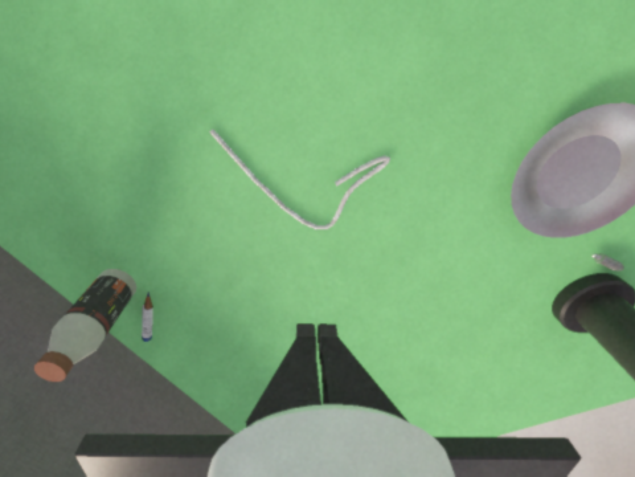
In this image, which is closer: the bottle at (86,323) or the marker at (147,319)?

bottle

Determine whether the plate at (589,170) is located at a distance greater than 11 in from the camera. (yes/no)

yes

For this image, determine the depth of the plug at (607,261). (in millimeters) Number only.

429

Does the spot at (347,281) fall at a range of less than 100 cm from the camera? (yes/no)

yes

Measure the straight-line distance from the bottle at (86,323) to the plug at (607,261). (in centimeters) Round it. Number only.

61

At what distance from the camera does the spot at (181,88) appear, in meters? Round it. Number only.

0.32

